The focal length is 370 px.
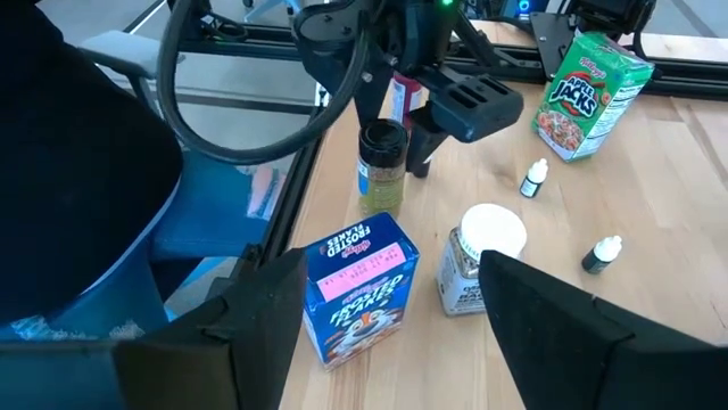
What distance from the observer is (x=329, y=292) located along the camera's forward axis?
0.677ft

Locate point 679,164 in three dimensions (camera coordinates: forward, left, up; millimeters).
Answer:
(445, -387, 48)

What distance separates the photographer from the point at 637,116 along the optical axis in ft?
1.644

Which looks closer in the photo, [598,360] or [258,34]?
[598,360]

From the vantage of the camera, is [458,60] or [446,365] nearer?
[446,365]

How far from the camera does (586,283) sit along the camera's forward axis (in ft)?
1.134

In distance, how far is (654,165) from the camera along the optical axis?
0.443m

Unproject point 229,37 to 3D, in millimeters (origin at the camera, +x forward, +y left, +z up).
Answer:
(595, 215, 270)

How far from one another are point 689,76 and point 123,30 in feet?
9.349

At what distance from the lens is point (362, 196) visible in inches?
14.25

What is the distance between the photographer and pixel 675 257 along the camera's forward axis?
36.3 cm

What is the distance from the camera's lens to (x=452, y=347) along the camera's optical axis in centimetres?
30.8

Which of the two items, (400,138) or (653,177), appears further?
(653,177)

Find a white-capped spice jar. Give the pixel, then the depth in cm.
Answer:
(463, 288), 27.9 cm

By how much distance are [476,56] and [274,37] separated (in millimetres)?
321

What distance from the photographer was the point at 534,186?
1.306 feet

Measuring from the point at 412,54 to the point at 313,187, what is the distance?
215 millimetres

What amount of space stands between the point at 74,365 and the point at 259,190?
0.663 metres
